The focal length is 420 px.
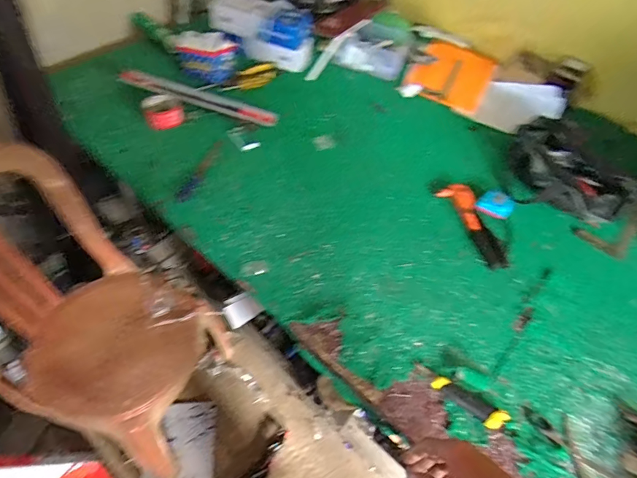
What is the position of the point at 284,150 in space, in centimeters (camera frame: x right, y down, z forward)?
(-8.9, -23.4, 110.9)

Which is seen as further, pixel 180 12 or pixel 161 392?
pixel 180 12

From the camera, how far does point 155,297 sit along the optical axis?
104.6cm

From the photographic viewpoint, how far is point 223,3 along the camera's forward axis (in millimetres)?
1245

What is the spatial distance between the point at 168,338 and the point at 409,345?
1.880ft

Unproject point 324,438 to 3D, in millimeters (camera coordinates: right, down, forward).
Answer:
(18, 619, 1275)

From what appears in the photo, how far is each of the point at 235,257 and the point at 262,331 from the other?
572mm

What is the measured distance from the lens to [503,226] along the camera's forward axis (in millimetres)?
1001

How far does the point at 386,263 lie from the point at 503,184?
446 mm

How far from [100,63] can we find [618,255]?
143.3cm

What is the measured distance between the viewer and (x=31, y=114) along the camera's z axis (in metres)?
1.06

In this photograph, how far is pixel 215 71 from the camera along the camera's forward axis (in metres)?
1.20

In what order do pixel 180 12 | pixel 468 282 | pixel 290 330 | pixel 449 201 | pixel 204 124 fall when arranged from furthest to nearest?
pixel 180 12
pixel 204 124
pixel 449 201
pixel 468 282
pixel 290 330

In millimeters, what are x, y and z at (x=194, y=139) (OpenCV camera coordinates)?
(-326, -261, 1102)

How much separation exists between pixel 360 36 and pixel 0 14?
92.2 centimetres

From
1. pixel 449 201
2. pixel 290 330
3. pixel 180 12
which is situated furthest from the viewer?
pixel 180 12

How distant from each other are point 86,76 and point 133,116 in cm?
16.9

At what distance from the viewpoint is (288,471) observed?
1.23m

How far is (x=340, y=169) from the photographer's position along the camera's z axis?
108.9 centimetres

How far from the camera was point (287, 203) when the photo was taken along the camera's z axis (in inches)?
39.57

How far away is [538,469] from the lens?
0.68 m
